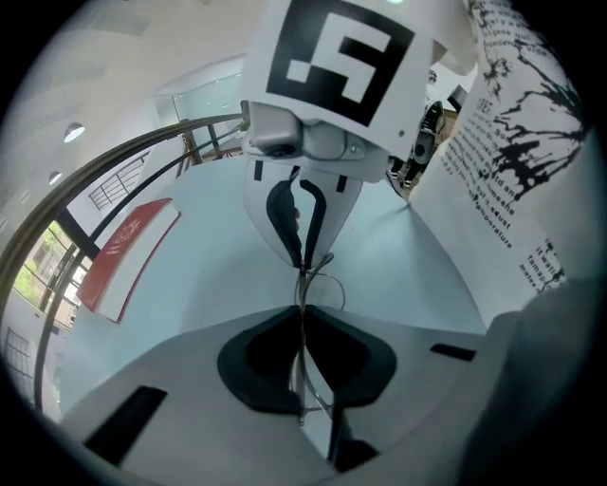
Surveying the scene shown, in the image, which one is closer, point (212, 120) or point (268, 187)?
point (268, 187)

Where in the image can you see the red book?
[127,252]

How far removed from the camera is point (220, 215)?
273 millimetres

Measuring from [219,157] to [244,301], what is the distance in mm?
1230

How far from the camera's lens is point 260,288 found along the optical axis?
16.6cm

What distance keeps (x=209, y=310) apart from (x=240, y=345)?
13.1 centimetres

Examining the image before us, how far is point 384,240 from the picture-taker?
207mm

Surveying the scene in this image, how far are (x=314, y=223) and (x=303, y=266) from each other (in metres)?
0.051

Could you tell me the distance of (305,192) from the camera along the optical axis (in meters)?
0.312

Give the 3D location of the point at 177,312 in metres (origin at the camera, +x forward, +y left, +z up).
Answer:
(0.139, 0.163, -0.097)

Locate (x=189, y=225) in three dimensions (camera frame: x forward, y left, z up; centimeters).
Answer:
(26.0, 24.3, 2.8)

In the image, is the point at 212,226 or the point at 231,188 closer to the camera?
the point at 212,226

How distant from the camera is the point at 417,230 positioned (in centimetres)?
21.9

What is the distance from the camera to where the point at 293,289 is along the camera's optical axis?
163 mm

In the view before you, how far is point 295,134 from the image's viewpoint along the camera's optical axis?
0.201 feet

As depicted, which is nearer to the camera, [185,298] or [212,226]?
[185,298]

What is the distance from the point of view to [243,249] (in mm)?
210

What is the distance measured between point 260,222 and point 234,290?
0.100m
